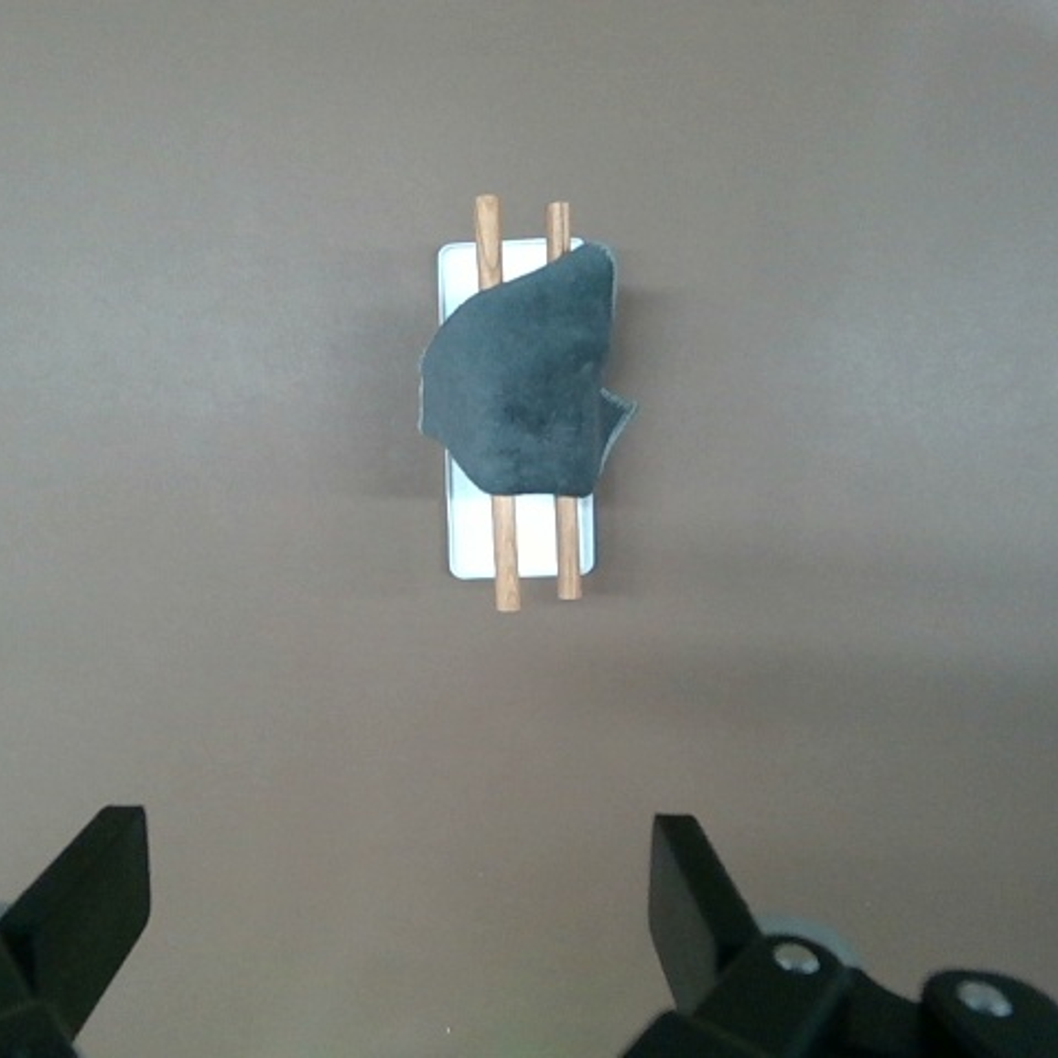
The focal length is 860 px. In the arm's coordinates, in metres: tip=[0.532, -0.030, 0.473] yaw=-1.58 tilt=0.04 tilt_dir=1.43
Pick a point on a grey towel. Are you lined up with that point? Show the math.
Grey towel: at (516, 402)
Where the gripper would land: (467, 569)
Offset right in the image ≈ 0.035 m
Offset up in the image ≈ 0.111 m
Image right, in the arm's axes = (cos(yaw), sin(yaw)) = (cos(-1.58), sin(-1.58)) = (-0.009, -1.000)
Image up, in the arm's axes = (-sin(yaw), cos(yaw)) = (1.000, -0.009)
Move = offset right · image right + offset up · image up = 0.035 · (-0.009, -1.000) + 0.111 · (1.000, -0.009) = (0.111, -0.036) m
Target = tip + move = (0.532, -0.030) + (0.111, -0.036) = (0.643, -0.066) m
Distance to move = √(0.111² + (-0.036)²) = 0.117 m
Lined up (within 0.02 m)? 0.117 ≥ 0.02, so no
